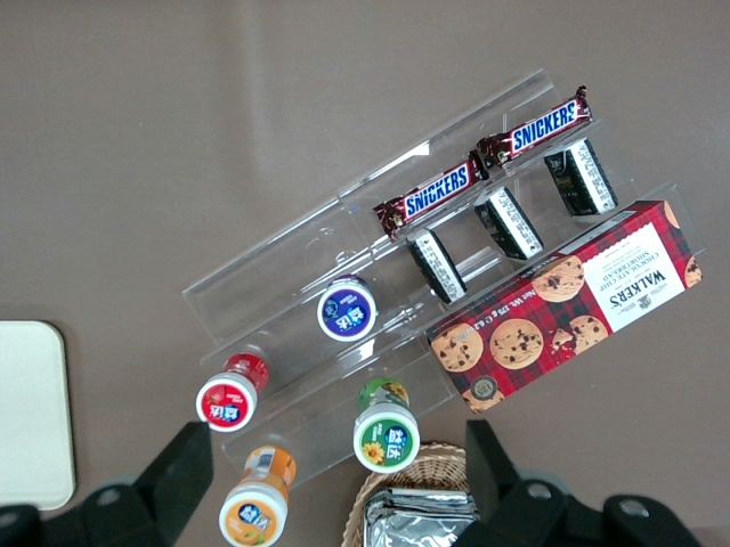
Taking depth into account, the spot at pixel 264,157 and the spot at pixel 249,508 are 386mm apart.
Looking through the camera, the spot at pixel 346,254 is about 576mm away.
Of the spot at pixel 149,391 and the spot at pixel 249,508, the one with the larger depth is the spot at pixel 149,391.
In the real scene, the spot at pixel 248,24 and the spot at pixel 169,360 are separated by 430mm, point to point.
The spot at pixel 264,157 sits 560mm from the camera.
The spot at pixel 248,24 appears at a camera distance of 542mm.
